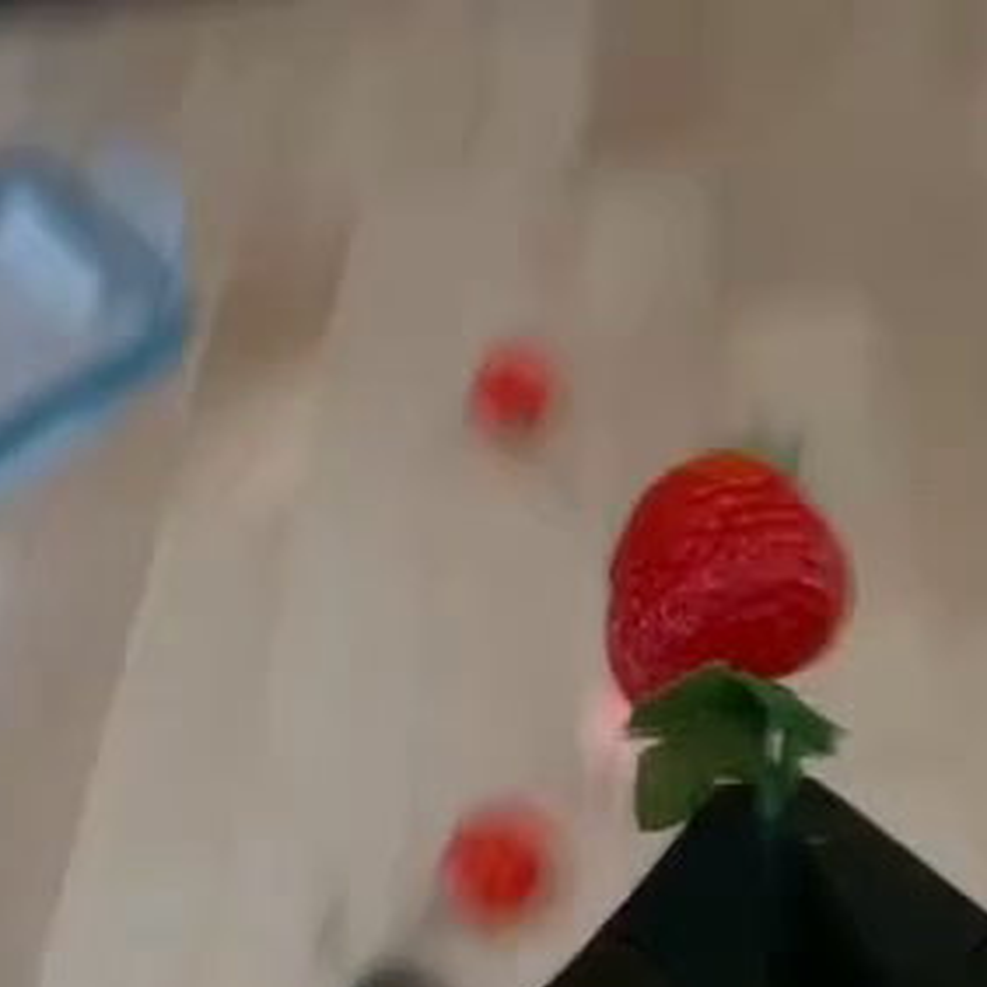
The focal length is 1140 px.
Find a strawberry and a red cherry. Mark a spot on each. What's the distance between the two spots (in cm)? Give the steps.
Strawberry: at (726, 575), depth ≈ 11.0 cm
Red cherry: at (502, 838), depth ≈ 27.1 cm
Difference across the image ≈ 6.7 cm
Depth difference = 27.1 − 11.0 = 16.1 cm
Distance = √(difference across the image² + depth difference²) = √(6.7² + 16.1²) = 17.4 cm
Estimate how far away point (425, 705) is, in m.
0.314
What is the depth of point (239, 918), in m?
0.287
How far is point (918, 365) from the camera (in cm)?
35.6
